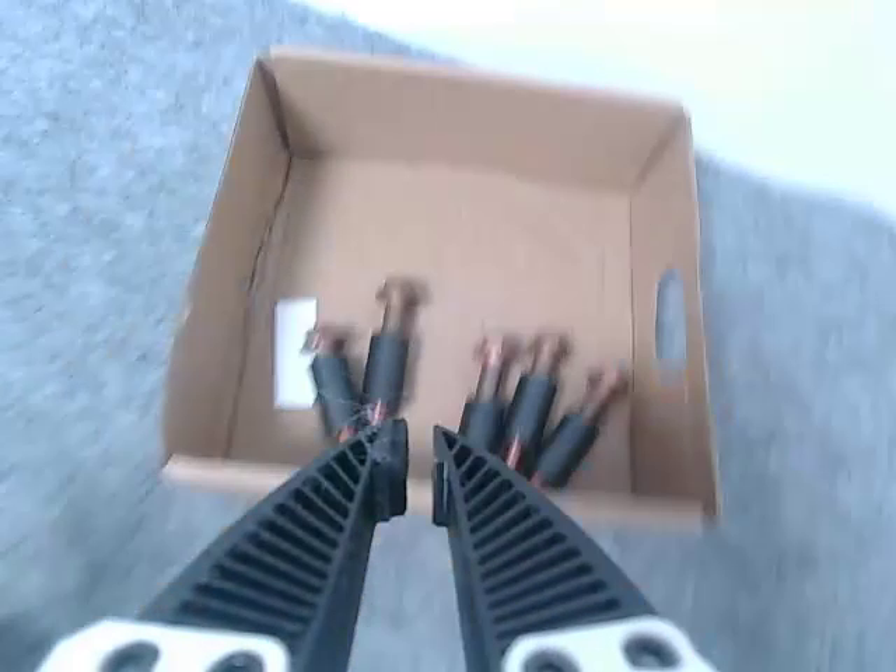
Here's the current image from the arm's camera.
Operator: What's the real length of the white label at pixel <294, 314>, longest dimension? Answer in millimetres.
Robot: 53 millimeters
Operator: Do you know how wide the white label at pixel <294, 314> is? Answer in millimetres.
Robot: 16 millimeters
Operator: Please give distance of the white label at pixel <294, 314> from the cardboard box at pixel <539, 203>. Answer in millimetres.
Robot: 139 millimeters
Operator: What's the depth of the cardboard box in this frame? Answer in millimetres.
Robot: 335 millimeters
